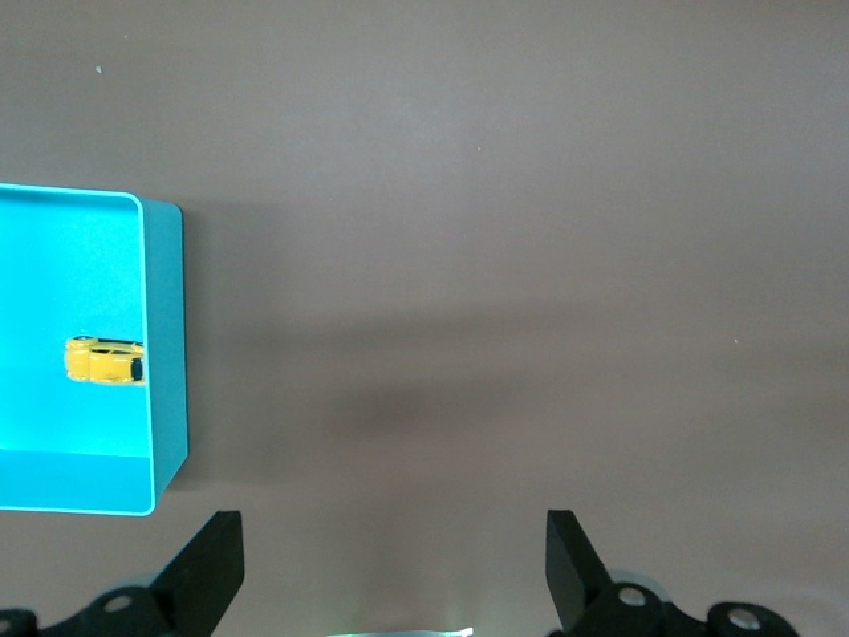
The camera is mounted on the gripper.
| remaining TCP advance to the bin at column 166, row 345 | 0.360 meters |
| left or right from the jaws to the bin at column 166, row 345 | left |
